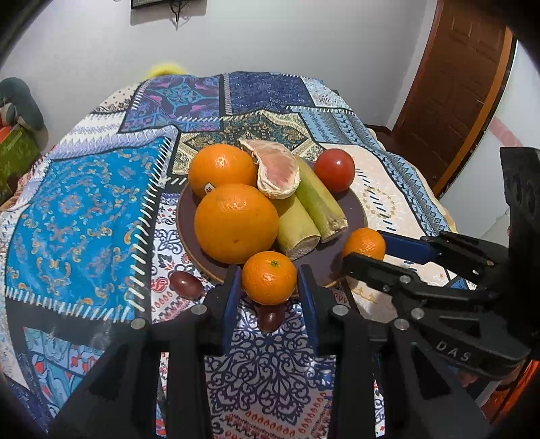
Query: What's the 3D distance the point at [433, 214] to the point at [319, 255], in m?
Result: 0.244m
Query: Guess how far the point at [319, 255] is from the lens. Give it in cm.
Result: 18.6cm
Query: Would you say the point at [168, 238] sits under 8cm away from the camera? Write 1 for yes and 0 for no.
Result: 0
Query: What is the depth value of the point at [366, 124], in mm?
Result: 1738mm
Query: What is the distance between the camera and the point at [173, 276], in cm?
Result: 14.6cm
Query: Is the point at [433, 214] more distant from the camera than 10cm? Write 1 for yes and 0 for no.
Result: 1
